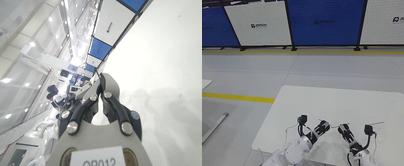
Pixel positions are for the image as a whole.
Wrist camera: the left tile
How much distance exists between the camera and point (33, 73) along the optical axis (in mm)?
3580

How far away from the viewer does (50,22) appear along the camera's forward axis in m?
3.257

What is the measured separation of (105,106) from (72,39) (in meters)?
5.590

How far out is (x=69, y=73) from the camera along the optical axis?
11.407 ft

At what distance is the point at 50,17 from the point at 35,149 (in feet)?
19.644

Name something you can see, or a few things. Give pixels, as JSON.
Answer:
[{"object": "zip tie", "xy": [95, 69]}]

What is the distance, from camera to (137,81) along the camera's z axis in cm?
20.3

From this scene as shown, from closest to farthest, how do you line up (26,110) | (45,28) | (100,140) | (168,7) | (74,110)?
1. (100,140)
2. (74,110)
3. (168,7)
4. (45,28)
5. (26,110)

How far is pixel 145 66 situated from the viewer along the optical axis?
19.6cm

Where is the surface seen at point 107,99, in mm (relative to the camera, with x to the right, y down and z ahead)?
(2, 25, 82)

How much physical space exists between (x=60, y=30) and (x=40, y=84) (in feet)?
11.011

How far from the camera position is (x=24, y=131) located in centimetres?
343.0

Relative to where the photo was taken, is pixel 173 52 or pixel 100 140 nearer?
pixel 100 140

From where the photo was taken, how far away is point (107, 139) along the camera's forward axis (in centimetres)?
5.4

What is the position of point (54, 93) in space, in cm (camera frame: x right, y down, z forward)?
(-107.8, 31.5, 147.4)

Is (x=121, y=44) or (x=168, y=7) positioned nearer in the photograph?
(x=168, y=7)

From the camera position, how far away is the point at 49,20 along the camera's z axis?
10.388 ft

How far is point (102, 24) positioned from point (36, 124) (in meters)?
6.009
